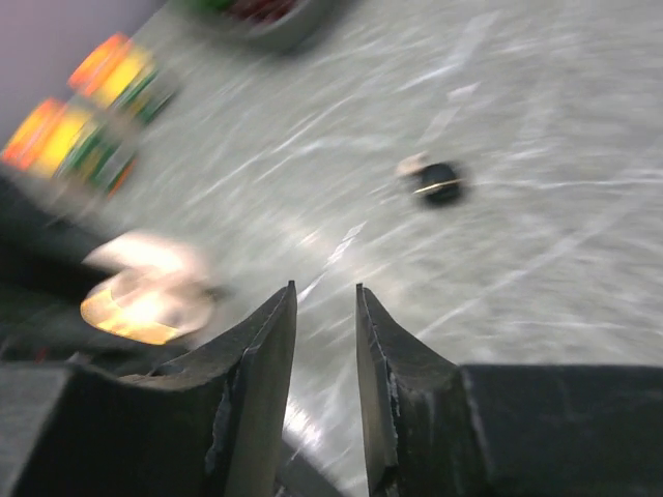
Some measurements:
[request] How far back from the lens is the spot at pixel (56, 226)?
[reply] 0.191 meters.
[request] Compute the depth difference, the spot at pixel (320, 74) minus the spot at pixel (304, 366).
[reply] 0.127 meters.
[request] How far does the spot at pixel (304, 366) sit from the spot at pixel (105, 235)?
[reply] 0.256 meters.
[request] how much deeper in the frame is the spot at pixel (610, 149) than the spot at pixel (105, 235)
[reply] 0.220 meters.
